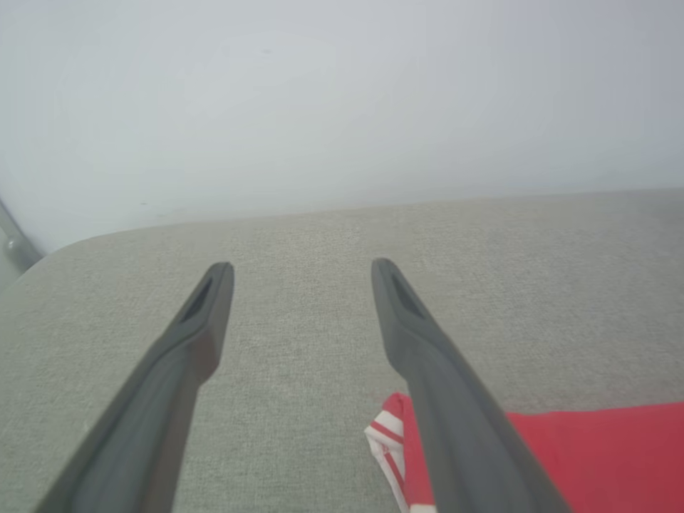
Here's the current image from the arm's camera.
For this image, determine the depth of the point at (104, 102).

around 51.4 cm

What is the distance between the point at (392, 235) and the point at (566, 97), measured point to point?

around 40.2 cm

What distance is there between the point at (610, 283) and the point at (474, 246)?

around 11.2 cm

Between the point at (610, 283) and the point at (336, 400), which is further from where the shot was taken?

the point at (610, 283)

What's the range from the camera to the point at (256, 236)?

around 39.6 cm

